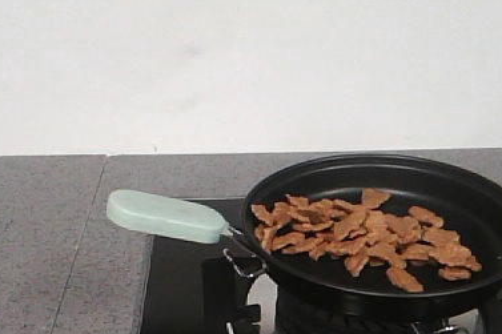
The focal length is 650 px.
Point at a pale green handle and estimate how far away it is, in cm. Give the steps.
Position in the image: (137, 210)
Opposite edges: (106, 205), (227, 228)
Size in pixels = √((227 − 106)² + (228 − 205)²) = 123 px
Physical size ≈ 6.6 cm
Depth = focal length × physical size ÷ size in pixels = 650 × 6.6 ÷ 123 = 34.9 cm
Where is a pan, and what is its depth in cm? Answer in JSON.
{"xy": [477, 208], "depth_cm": 42.3}
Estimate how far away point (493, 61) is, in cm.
61.3
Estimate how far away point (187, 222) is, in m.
0.346
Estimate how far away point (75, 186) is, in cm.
61.4
